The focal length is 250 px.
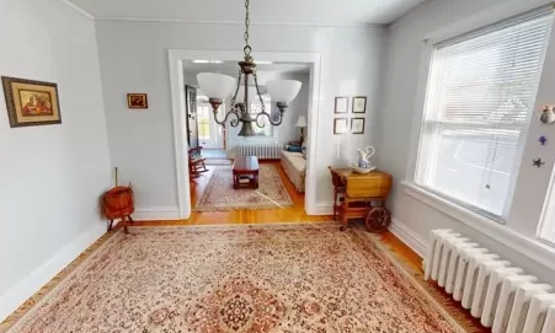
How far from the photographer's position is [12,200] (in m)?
1.64

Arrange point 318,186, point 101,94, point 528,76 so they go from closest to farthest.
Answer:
point 528,76 → point 101,94 → point 318,186

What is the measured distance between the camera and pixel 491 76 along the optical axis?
189cm

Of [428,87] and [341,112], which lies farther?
[341,112]

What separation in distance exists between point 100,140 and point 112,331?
1.87m

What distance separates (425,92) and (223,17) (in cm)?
213

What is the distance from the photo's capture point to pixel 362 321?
182cm

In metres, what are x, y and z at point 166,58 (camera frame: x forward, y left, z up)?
(2.52, 1.26, 1.22)

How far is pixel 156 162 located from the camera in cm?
286

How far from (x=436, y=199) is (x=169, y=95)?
2.84 metres

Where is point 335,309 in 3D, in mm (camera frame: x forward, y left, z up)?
(1900, -367, -968)

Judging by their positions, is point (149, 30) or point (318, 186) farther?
point (318, 186)

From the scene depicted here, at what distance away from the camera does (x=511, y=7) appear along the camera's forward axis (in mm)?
1617

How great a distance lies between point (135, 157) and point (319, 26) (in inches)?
102

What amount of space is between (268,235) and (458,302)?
163cm

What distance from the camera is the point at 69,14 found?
1.99m

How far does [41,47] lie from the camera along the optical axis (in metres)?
1.76

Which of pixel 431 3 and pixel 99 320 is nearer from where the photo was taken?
pixel 99 320

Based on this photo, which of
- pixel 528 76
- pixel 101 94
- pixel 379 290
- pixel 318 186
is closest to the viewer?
pixel 528 76

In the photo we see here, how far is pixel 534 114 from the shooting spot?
1.60 metres

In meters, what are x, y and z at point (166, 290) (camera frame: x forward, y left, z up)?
(1.97, 0.90, -0.94)

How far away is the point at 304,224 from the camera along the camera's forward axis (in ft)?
10.1

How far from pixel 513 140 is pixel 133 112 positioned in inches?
132
